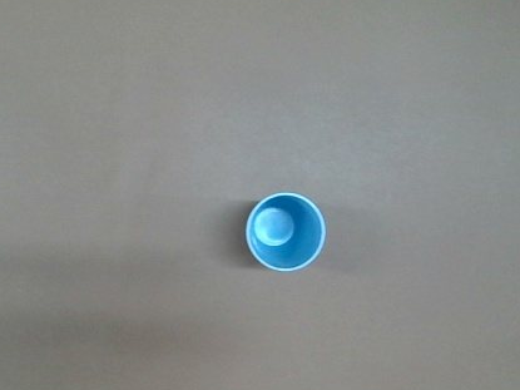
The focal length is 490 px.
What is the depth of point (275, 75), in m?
0.569
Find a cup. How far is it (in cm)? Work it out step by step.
Pixel: (286, 228)
Edges: (285, 193), (285, 271)
Span in the image = 271 - 193 = 78 px
True span ≈ 8.8 cm
Depth = focal length * true span / span in the image = 490 * 8.8 / 78 = 55.3 cm
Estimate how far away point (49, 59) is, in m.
0.567
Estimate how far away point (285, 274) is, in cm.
60.0
